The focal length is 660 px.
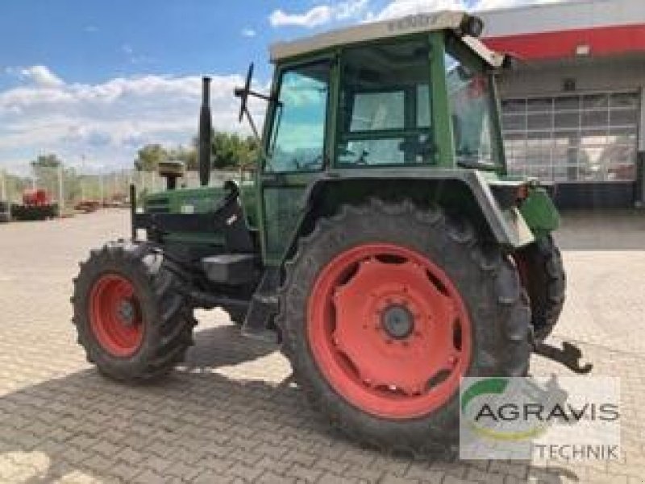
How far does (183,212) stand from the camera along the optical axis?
5.67 m

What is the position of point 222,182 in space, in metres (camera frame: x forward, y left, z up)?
(5.46, 0.83, 0.49)

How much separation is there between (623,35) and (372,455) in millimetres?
16324

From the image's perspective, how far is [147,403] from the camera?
15.5 feet

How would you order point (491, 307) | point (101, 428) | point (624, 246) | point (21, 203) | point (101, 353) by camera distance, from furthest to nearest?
point (21, 203), point (624, 246), point (101, 353), point (101, 428), point (491, 307)

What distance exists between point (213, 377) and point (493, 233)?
9.12 ft

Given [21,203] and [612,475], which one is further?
[21,203]

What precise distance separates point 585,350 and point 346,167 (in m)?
3.45

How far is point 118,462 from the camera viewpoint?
12.5 ft

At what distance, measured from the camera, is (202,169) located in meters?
5.32

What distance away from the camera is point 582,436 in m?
4.16

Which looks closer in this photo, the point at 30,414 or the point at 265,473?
the point at 265,473

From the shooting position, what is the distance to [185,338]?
488 centimetres

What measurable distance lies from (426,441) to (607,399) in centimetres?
189

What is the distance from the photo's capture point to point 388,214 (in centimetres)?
372

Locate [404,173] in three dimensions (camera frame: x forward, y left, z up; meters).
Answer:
(3.72, -0.46, 0.38)

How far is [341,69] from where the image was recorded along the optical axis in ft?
13.7

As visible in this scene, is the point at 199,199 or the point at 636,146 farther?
the point at 636,146

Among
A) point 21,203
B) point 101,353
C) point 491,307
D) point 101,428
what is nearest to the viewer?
point 491,307

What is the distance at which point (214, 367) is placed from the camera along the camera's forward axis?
18.4 feet

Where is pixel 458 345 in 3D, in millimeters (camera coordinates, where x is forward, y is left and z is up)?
(3852, -790, -604)

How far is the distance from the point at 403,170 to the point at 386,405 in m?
1.38

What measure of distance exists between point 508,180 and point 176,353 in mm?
2695
